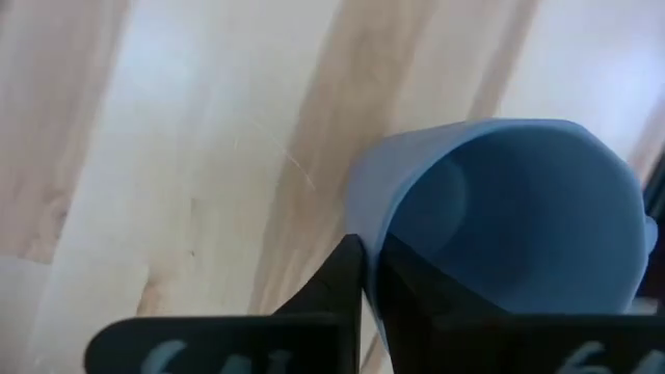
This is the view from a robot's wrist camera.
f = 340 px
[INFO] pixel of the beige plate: beige plate not visible
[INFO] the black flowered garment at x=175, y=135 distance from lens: no black flowered garment visible
